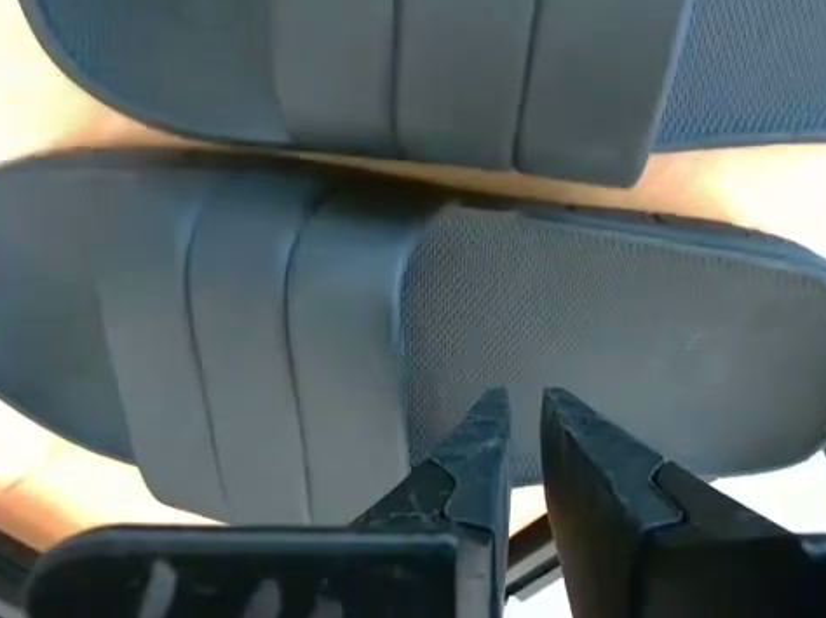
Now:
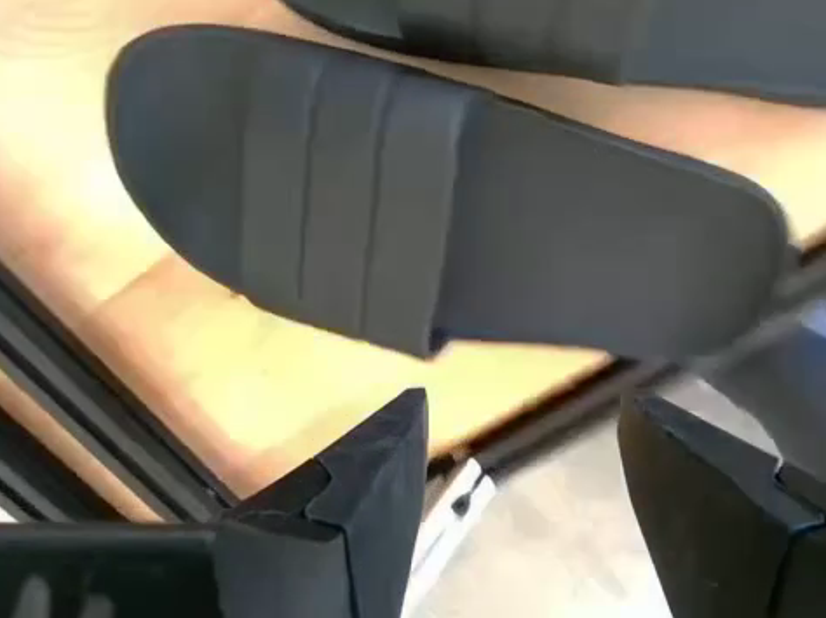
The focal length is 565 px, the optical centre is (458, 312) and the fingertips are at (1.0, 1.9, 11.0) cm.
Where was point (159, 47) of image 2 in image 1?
out of view
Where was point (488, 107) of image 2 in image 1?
[442, 219]
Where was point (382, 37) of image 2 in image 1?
[266, 142]
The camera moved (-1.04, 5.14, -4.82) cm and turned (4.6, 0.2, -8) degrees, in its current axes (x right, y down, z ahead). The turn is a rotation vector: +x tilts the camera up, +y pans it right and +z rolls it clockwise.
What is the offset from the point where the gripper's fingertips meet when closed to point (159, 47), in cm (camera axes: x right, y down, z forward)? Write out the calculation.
Match in image 1: out of view, so can't triangulate
Depth by eye ≈ 16.5 cm
Right of the camera = (x − centre x) × depth ÷ focal length = (159 − 458) × 16.5 ÷ 565 = -8.7 cm
Down from the camera = (y − centre y) × depth ÷ focal length = (47 − 312) × 16.5 ÷ 565 = -7.7 cm
From the fingertips = (right, down, depth) − fingertips = (-8.7, -7.7, 16.5) − (1.0, 1.9, 11.0) = (-9.7, -9.6, 5.5) cm
Between the fingers? no
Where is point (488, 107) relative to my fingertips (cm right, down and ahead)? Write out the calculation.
Match in image 1: (442, 219)
Lens distortion: small
Corrected for the turn = (442, 219) rotated by (-4.6, -0.2, 8) degrees = (450, 263)
Shift in y = 263 − 107 = 156 px
Pixels from centre = 263 − 312 = -49 px
Depth = (focal length × move down − pixels from centre × move ahead) ÷ shift = (565 × 5.14 − (-49) × (-4.82)) ÷ 156 = (2904.1 − 236.18) ÷ 156 = 2667.92 ÷ 156 = 17.1 cm
Right of the camera = (x − centre x) × depth ÷ focal length = (488 − 458) × 17.1 ÷ 565 = 0.9 cm
Down from the camera = (y − centre y) × depth ÷ focal length = (107 − 312) × 17.1 ÷ 565 = -6.2 cm
From the fingertips = (right, down, depth) − fingertips = (0.9, -6.2, 17.1) − (1.0, 1.9, 11.0) = (-0.1, -8.1, 6.1) cm
Between the fingers? no
